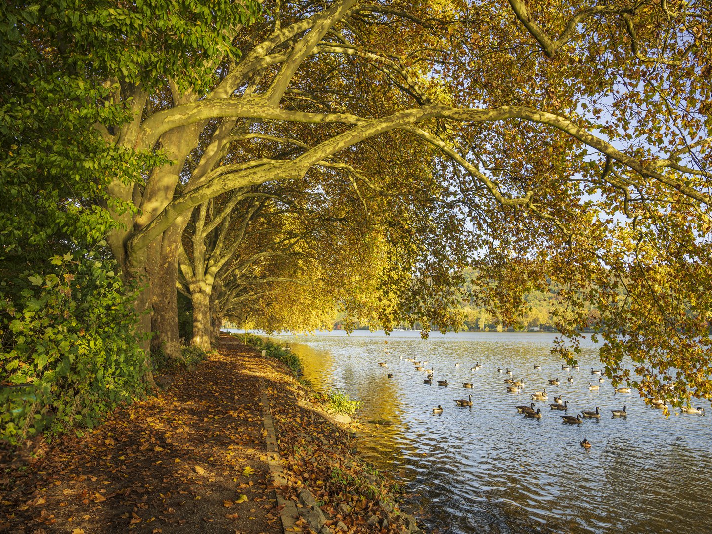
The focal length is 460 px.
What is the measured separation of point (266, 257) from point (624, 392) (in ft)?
85.8

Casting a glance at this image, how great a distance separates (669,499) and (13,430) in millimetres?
15289

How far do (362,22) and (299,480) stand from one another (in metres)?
12.0

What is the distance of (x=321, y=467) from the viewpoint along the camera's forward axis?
25.8ft

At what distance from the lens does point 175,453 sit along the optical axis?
23.4 feet

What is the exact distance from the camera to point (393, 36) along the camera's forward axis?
516 inches

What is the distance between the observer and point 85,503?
5.30m

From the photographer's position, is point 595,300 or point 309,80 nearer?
point 595,300

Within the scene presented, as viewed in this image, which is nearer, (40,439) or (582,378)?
(40,439)

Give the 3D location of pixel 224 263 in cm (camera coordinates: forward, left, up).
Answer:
(2370, 682, 17)

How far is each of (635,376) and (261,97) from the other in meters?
40.8

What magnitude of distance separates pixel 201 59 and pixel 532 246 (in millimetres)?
8643

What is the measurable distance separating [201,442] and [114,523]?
9.40 feet

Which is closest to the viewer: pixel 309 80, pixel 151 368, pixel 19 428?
pixel 19 428

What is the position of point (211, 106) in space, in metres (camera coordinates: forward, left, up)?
(8.45, 2.67, 2.97)

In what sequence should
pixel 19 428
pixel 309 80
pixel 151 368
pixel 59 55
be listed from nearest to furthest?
pixel 19 428 → pixel 59 55 → pixel 151 368 → pixel 309 80

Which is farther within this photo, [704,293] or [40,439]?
[704,293]

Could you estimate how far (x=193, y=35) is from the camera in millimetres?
6499

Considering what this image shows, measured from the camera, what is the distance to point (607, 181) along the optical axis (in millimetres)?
9471

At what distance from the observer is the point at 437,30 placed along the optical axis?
11.9 meters

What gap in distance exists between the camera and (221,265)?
908 inches

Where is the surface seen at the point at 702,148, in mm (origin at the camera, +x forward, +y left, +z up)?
(8001, -6072, 2082)

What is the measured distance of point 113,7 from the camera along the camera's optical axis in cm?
648
